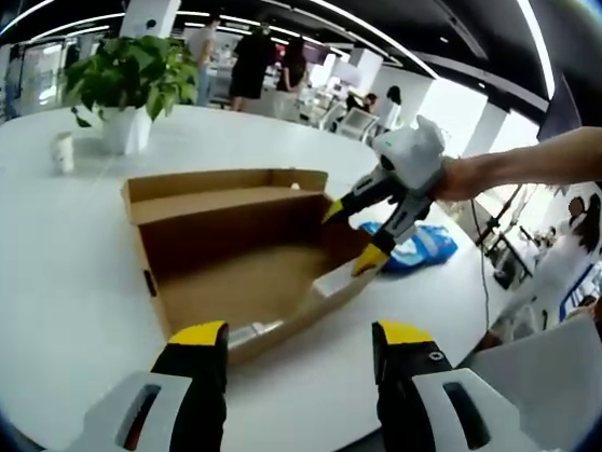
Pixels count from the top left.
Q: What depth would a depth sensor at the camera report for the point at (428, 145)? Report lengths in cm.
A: ~20.2 cm
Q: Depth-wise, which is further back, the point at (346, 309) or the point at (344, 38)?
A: the point at (344, 38)
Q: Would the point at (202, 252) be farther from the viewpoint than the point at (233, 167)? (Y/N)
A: N
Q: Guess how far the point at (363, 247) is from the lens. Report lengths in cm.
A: ~33.9 cm
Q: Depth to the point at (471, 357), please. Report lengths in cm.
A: ~29.3 cm
